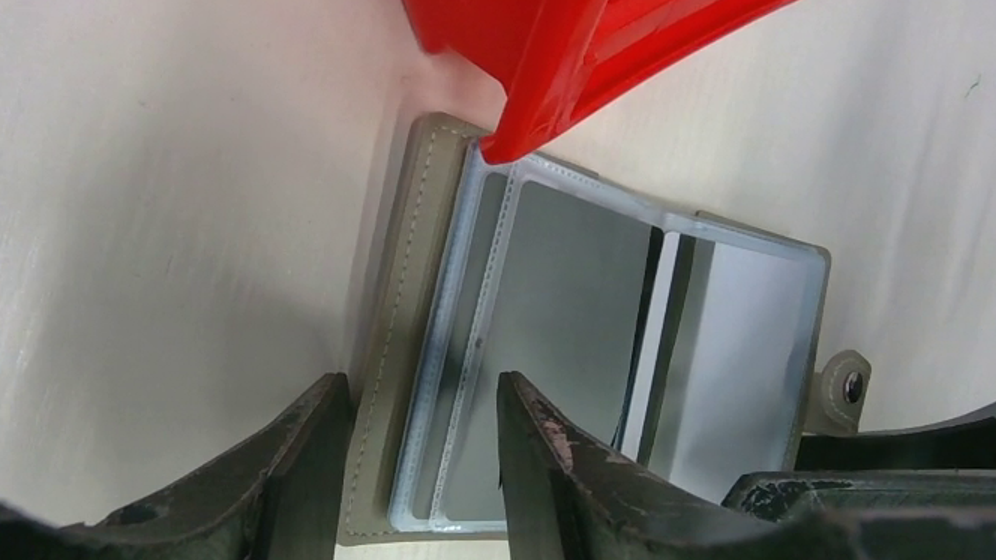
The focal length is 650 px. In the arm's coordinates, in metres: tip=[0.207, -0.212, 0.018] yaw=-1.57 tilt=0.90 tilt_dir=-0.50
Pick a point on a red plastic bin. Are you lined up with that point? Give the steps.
Red plastic bin: at (570, 18)
Spot straight below the gripper: (413, 384)
Error right in the picture ≈ 0.001 m
Error up in the picture ≈ 0.069 m
Picture right, in the arm's axes = (cos(yaw), sin(yaw)) = (cos(-1.57), sin(-1.57)) = (0.001, -1.000)
Picture up, in the arm's axes = (-sin(yaw), cos(yaw)) = (1.000, 0.001)
Move = error right × picture right + error up × picture up = 0.001 × (0.001, -1.000) + 0.069 × (1.000, 0.001) = (0.069, -0.001) m
New position = tip + move = (0.207, -0.212) + (0.069, -0.001) = (0.276, -0.213) m
Distance to move = √(0.069² + (-0.001)²) = 0.069 m
Lined up (within 0.02 m)? 0.069 ≥ 0.02, so no
